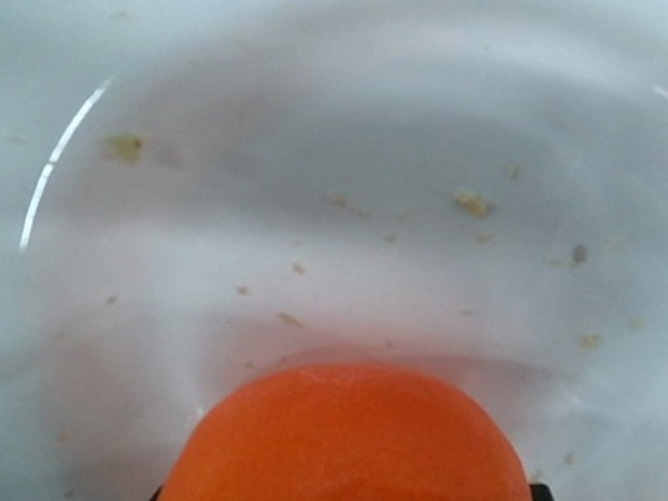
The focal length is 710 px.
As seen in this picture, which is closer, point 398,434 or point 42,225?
point 398,434

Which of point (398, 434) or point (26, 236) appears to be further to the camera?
point (26, 236)

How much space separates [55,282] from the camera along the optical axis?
15.0cm

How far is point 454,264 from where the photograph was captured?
14.8 cm

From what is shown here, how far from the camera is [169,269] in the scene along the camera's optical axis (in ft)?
0.495

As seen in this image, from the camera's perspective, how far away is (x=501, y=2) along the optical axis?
0.417 ft

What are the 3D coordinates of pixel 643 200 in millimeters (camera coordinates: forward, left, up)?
(144, -66, 11)

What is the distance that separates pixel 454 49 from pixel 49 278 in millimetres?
94

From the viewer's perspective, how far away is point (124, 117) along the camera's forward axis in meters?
0.138

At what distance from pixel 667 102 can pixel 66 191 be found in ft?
0.397

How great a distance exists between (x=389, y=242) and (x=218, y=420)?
48 millimetres

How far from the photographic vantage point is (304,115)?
0.137 metres

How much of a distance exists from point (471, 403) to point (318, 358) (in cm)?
3.7

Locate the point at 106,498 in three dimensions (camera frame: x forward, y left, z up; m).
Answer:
(0.163, 0.051, -0.056)

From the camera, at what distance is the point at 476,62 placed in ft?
0.434

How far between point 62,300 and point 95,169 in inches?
1.17

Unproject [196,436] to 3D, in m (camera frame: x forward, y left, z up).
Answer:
(0.134, 0.025, -0.035)

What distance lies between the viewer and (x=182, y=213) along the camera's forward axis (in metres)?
0.146

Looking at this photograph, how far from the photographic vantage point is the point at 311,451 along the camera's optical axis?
0.394 ft

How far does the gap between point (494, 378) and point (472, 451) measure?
1.64 inches
